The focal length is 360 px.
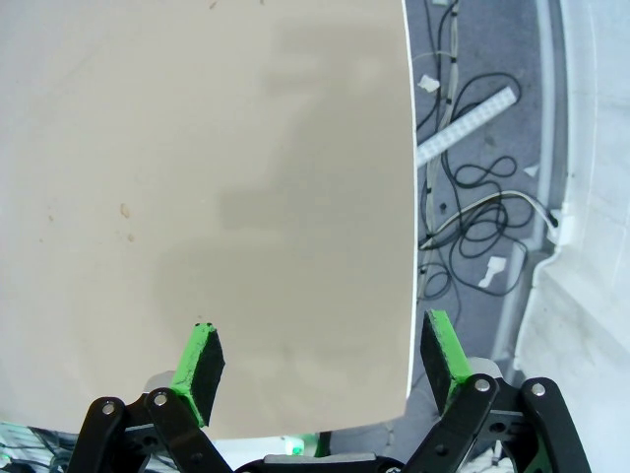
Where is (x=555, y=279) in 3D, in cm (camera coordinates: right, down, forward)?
(97.3, 14.5, 121.4)

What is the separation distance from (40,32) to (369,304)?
362mm

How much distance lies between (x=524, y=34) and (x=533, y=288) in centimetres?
107.1

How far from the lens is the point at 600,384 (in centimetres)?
88.8

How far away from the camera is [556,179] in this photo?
4.023 ft

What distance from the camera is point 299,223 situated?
0.884ft

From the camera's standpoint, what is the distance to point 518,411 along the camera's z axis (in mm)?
87

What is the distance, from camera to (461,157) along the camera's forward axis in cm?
116.8

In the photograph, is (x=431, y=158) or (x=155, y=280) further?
(x=431, y=158)

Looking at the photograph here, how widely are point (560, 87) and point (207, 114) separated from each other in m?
1.41

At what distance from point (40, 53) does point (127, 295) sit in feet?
0.71

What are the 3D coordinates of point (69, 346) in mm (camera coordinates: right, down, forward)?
(-256, 107, 298)

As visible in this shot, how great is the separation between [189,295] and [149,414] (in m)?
0.21

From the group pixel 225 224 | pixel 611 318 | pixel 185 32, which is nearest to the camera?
pixel 185 32

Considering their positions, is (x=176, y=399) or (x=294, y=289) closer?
(x=176, y=399)

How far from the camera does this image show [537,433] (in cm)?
7.9

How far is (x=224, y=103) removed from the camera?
0.741 feet

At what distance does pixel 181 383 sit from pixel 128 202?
19.1cm

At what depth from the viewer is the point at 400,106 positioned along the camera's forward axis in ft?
0.78

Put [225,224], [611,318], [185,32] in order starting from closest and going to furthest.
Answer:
[185,32], [225,224], [611,318]

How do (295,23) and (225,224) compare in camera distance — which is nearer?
(295,23)

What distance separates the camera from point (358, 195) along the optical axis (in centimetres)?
26.6

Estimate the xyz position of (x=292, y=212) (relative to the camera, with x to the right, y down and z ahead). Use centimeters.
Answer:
(-1.7, -2.3, 26.5)
